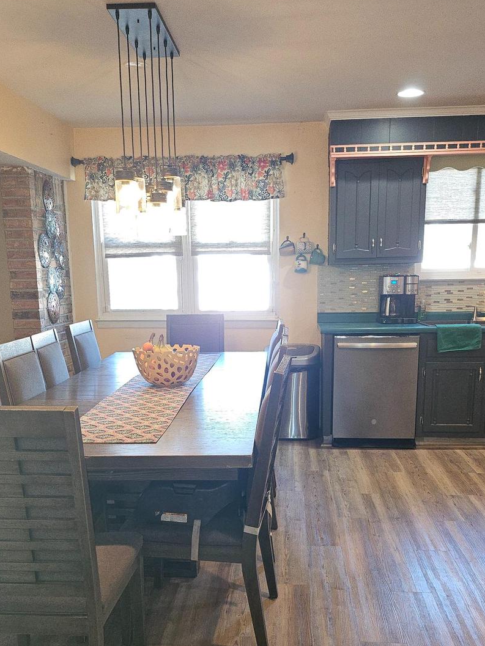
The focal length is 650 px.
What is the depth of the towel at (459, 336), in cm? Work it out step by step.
Edge pixels: (436, 339), (482, 337)
Physical span ≈ 32.3 cm
Apparent span = √((482 − 436)² + (339 − 337)²) = 46 px
Depth = focal length × physical span ÷ apparent span = 650 × 32.3 ÷ 46 = 456.4 cm
